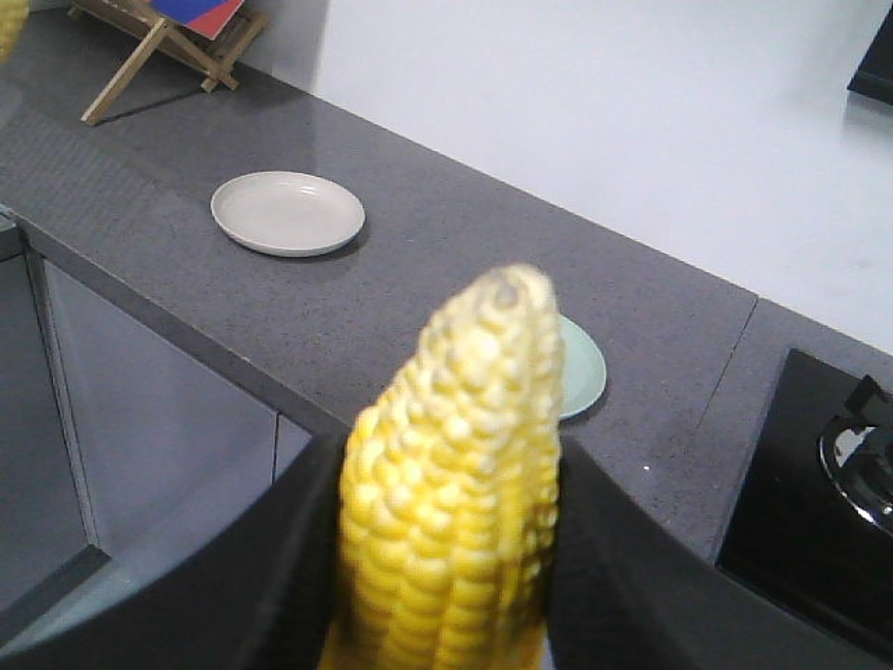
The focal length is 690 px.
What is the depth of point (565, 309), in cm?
90.6
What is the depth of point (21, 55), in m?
1.198
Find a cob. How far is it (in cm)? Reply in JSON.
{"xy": [448, 517], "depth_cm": 9.7}
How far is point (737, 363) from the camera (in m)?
0.881
